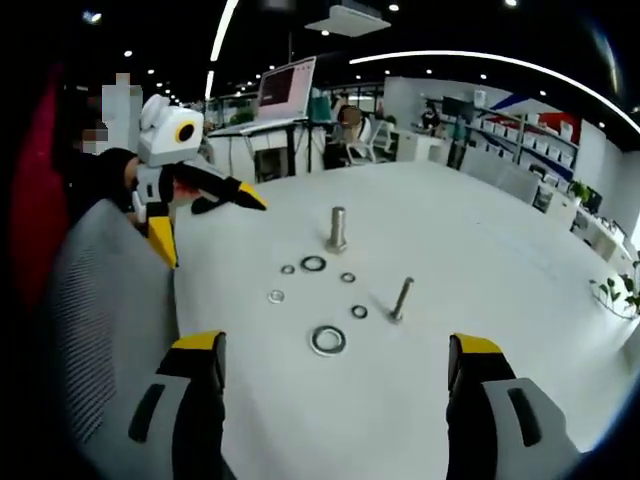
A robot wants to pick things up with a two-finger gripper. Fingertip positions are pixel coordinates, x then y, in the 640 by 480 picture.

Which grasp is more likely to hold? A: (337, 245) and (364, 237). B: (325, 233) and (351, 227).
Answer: B

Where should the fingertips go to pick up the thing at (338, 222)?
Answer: [[323, 229], [351, 231]]

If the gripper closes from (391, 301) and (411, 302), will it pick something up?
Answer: Yes

